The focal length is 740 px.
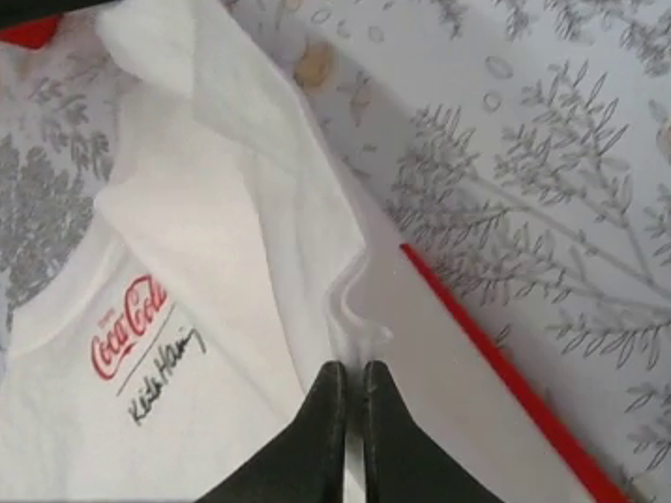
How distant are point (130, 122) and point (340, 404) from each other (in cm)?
27.3

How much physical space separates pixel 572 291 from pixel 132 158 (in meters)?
0.22

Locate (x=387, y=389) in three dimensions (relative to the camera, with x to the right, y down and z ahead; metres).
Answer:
(0.009, 0.023, 0.124)

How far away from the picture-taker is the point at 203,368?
31.6cm

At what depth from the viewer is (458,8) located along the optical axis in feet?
0.83

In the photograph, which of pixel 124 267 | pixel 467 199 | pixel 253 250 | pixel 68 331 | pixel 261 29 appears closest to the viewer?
pixel 467 199

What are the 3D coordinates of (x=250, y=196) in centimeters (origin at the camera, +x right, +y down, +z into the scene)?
(-3.3, -2.1, 29.1)

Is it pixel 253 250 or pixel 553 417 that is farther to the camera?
pixel 253 250

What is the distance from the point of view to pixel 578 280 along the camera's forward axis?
8.51 inches

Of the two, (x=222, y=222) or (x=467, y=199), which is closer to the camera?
(x=467, y=199)

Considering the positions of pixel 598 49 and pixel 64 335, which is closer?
pixel 598 49

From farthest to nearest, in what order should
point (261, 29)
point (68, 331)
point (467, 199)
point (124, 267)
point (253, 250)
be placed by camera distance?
point (68, 331)
point (124, 267)
point (261, 29)
point (253, 250)
point (467, 199)

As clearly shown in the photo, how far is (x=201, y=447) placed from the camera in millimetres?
314

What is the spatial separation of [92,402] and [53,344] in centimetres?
4.6

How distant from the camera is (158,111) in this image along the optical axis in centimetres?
33.9

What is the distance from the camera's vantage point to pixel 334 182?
0.600 feet

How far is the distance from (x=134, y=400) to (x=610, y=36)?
252 mm

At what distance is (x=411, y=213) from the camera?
257 mm

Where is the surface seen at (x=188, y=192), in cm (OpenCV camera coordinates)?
(-6.2, -2.5, 31.5)

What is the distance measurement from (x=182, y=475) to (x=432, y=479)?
0.26 metres

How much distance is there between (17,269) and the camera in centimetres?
43.2

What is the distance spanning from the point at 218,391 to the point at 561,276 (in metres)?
0.16

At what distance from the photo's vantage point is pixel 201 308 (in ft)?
0.98
